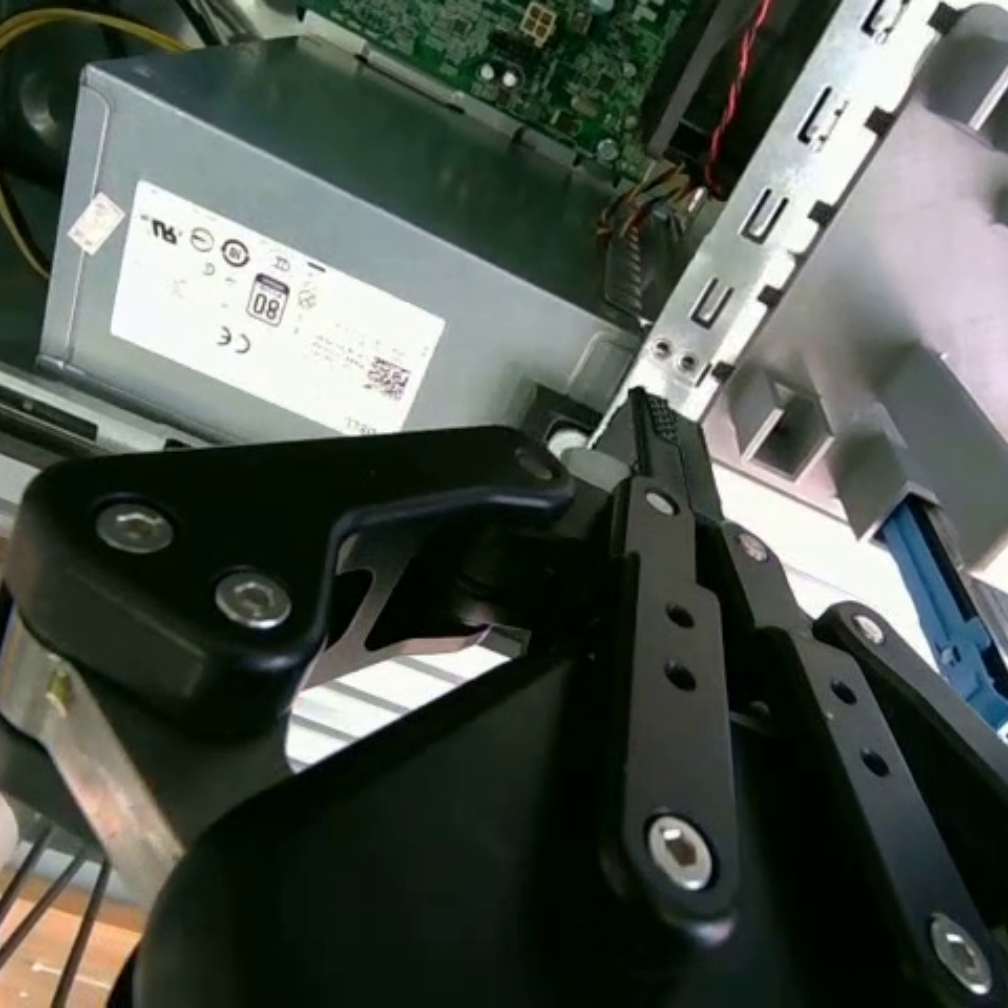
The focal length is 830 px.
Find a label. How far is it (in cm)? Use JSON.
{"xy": [219, 299], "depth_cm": 20.7}
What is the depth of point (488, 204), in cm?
23.9
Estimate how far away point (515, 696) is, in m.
0.082
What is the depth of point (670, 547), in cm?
11.0
